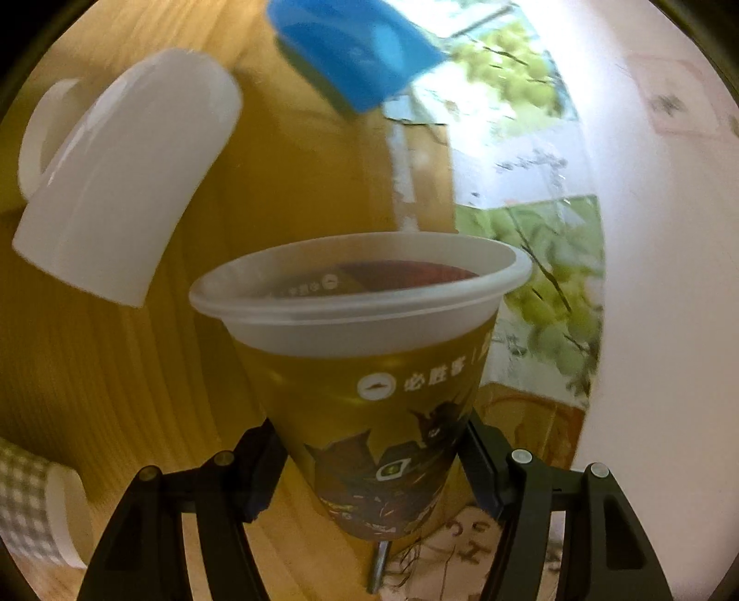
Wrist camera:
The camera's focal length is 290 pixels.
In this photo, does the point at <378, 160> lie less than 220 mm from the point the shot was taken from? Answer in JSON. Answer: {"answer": true}
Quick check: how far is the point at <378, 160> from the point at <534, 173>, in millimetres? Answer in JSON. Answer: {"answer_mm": 124}
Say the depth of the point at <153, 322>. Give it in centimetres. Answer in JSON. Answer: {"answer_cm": 10.0}
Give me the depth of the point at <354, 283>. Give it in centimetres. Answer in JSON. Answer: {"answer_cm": 11.2}
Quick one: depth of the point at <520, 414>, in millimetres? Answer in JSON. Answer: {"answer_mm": 227}
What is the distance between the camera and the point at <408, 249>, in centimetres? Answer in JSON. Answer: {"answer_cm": 10.9}
